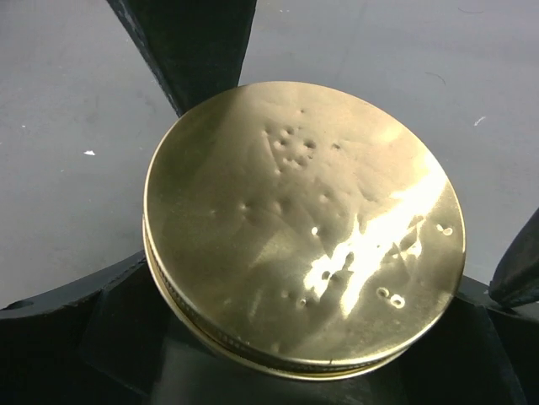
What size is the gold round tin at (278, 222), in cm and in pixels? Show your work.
Real size ≈ 7.7 cm
Endpoints: (147, 172), (455, 290)
Size in the image = sqrt((455 - 147)^2 + (290 - 172)^2) = 330 px
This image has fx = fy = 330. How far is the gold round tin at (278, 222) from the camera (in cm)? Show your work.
Distance from the camera = focal length * real size / size in the image = 330 * 7.7 / 330 = 7.7 cm
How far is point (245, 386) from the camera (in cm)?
12.4
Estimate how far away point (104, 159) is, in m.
0.182
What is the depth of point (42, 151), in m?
0.186
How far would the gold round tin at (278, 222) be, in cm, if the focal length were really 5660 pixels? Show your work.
Distance from the camera = focal length * real size / size in the image = 5660 * 7.7 / 330 = 132.1 cm
